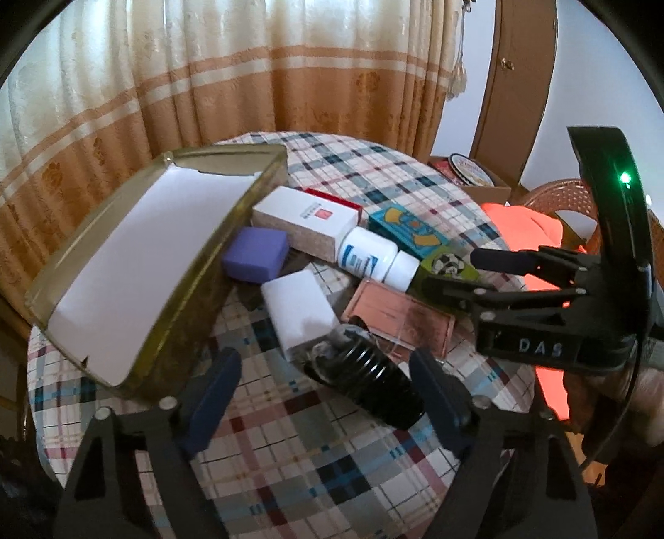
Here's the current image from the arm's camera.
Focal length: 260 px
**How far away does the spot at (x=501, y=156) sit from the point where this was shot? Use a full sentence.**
From the lens, the spot at (x=501, y=156) is about 117.9 cm away.

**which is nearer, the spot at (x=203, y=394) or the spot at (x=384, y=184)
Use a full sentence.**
Between the spot at (x=384, y=184) and the spot at (x=203, y=394), the nearer to the camera turns out to be the spot at (x=203, y=394).

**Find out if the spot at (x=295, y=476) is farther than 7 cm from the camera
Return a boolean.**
True

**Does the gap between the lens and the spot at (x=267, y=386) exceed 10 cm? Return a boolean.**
True

